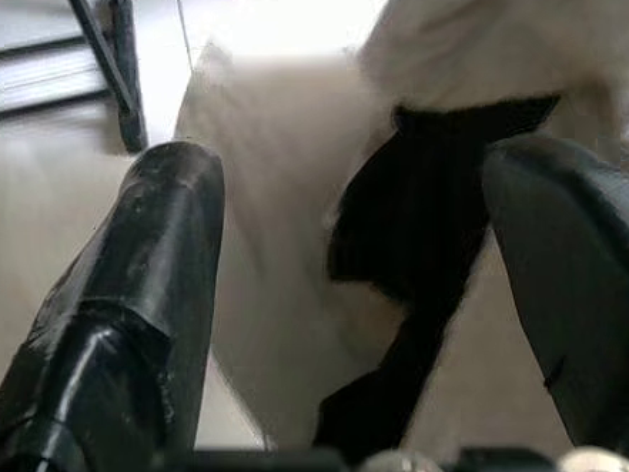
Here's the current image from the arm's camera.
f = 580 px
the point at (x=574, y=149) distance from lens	0.08 metres
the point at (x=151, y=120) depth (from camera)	0.88 metres
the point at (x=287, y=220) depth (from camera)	0.31 metres
